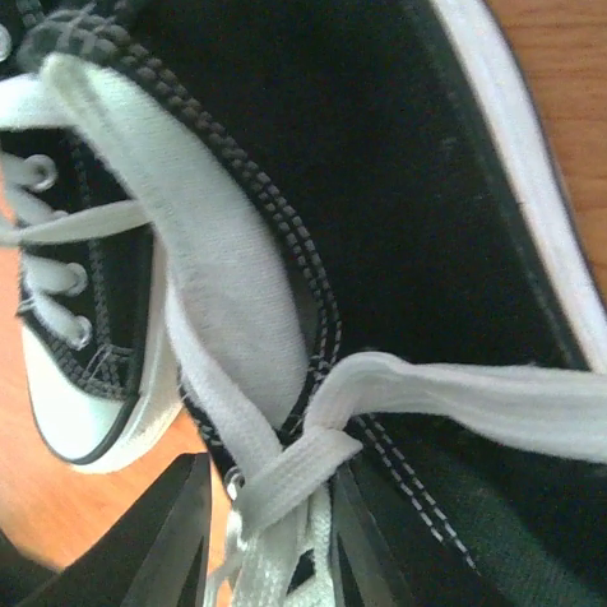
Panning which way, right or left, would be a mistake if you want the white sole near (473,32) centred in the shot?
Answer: Left.
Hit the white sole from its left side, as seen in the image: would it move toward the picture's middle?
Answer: No.
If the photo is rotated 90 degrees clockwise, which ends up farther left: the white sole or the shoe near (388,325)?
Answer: The shoe.
